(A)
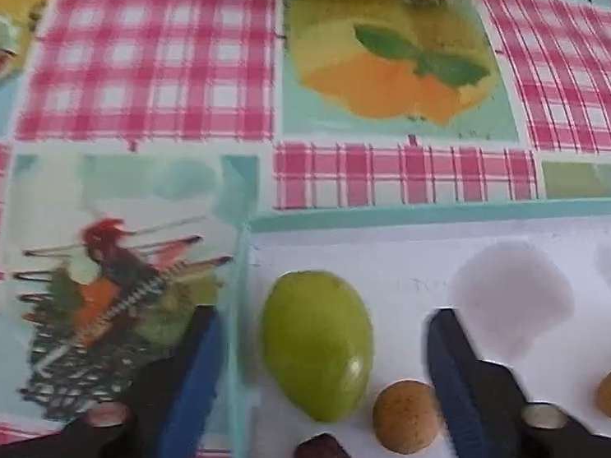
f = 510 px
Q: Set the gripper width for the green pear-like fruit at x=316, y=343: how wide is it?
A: Somewhere near 1.5 inches.
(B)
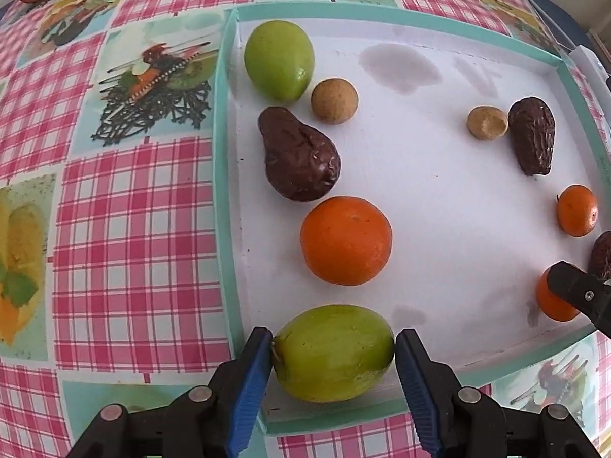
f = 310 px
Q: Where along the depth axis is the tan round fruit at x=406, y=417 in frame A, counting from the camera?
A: Estimated at 6.2 inches.
